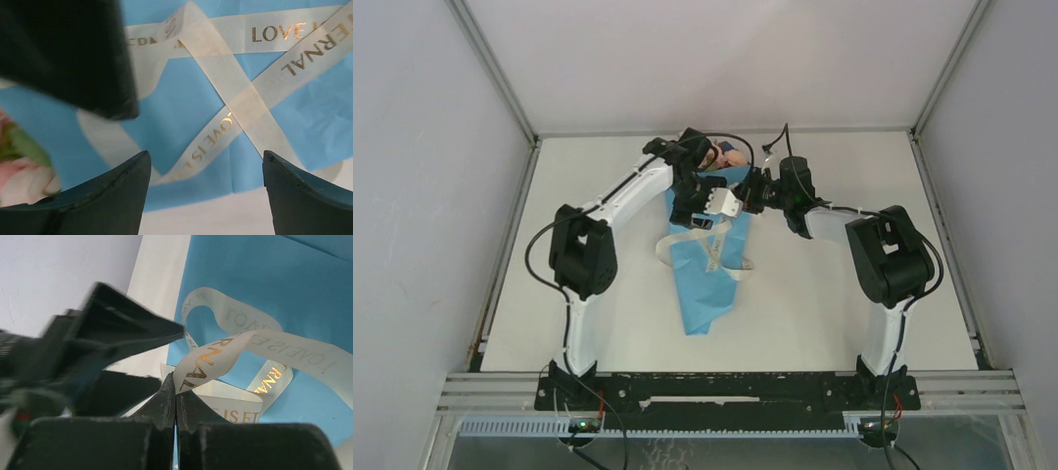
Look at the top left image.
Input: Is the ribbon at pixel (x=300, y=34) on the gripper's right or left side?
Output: right
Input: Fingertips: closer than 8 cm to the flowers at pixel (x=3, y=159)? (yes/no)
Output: No
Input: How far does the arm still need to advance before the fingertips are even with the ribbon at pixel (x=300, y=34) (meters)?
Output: 0.062
